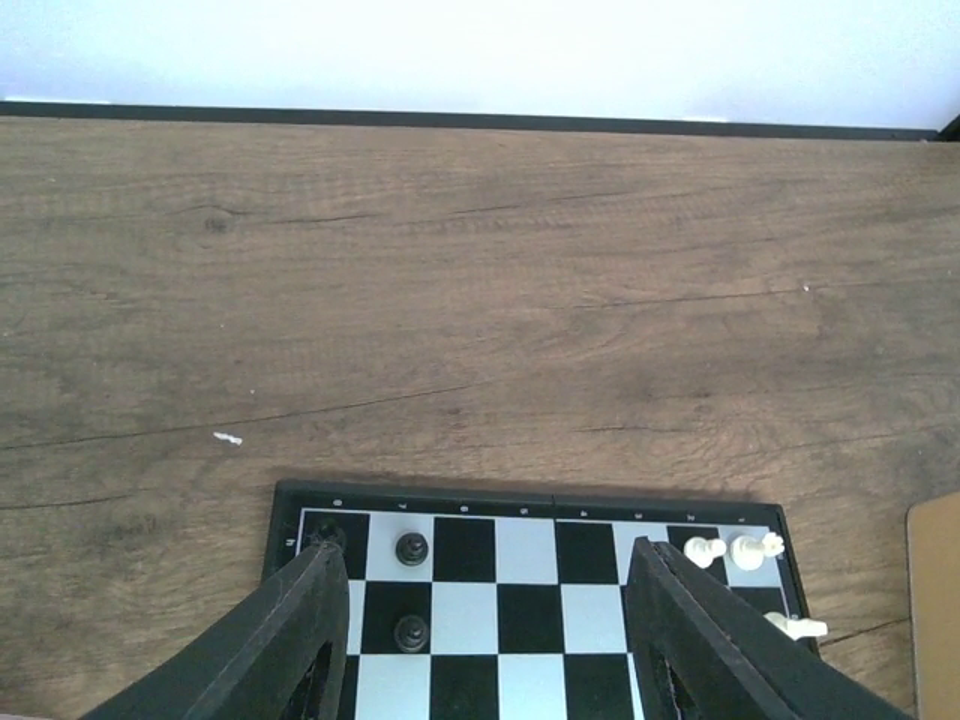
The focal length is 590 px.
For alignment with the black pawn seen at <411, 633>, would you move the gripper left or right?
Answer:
left
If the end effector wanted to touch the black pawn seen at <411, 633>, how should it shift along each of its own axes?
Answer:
left: 3.5 centimetres / down: 15.3 centimetres / forward: 12.0 centimetres
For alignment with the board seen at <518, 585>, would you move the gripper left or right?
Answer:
right
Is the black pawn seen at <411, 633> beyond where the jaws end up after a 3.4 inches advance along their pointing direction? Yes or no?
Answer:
yes
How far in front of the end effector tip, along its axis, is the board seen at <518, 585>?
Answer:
14.5 centimetres
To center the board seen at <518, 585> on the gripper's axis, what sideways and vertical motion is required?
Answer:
right: 1.5 centimetres / down: 14.9 centimetres
